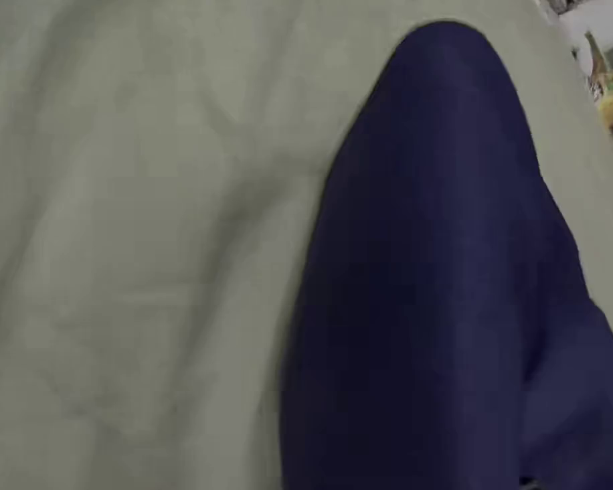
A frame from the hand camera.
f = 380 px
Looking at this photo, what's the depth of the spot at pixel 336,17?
15.9 centimeters
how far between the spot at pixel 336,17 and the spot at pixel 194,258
13.0 centimeters
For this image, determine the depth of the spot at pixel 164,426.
7.9 centimeters
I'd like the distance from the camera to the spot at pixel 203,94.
10.9 centimeters
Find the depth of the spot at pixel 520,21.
40.2 centimeters
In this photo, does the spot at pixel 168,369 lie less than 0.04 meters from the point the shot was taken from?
No
